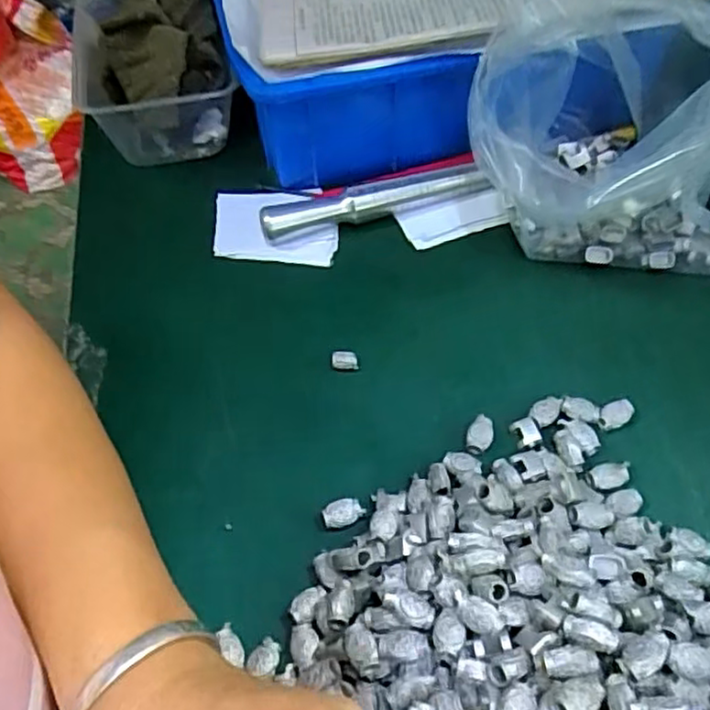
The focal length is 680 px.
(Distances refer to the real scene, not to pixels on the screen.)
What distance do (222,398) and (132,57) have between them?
0.904 ft

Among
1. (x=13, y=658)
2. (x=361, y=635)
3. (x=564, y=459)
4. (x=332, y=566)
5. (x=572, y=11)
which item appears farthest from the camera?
(x=572, y=11)

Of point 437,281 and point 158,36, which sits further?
point 158,36

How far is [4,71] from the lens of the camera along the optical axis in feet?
6.143

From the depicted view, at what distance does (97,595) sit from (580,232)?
32.8cm

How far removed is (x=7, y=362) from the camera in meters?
0.271

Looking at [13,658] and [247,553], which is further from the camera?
[247,553]

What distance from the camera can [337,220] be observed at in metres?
0.440

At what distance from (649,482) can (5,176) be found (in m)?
1.880

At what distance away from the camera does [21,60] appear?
6.376 feet

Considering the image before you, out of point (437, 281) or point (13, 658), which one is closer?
point (13, 658)

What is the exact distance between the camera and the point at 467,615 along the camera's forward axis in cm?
26.3

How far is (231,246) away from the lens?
1.437 ft

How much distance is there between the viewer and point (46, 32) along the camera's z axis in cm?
203.2

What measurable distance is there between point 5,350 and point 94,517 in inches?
3.36

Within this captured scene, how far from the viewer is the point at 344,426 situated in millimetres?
357

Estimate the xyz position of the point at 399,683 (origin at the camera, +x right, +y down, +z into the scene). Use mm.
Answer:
(17, 128, 261)

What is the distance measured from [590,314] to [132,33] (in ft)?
1.242

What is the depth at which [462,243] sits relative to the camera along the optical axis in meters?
0.443

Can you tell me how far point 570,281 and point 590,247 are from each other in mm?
24

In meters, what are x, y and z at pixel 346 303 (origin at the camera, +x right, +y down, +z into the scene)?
(-0.005, -0.031, 0.411)

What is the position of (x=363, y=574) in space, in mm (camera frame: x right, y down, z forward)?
(4, 97, 297)

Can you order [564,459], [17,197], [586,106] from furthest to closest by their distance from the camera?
[17,197]
[586,106]
[564,459]
